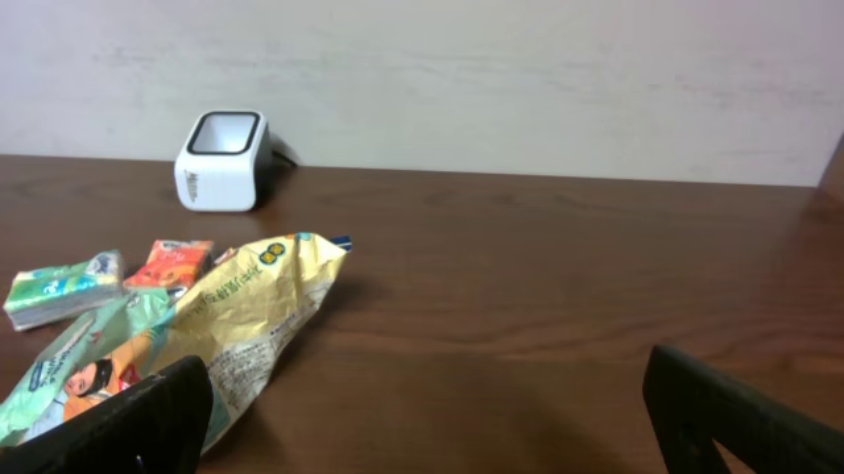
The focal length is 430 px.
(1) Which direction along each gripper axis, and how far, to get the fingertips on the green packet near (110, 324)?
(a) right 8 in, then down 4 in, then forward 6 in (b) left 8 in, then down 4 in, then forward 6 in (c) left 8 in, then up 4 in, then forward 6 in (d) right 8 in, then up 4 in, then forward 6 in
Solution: b
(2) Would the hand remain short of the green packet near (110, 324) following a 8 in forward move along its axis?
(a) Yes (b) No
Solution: b
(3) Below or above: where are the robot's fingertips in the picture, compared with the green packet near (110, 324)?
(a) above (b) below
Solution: b
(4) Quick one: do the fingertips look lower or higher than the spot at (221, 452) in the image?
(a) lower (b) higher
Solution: b
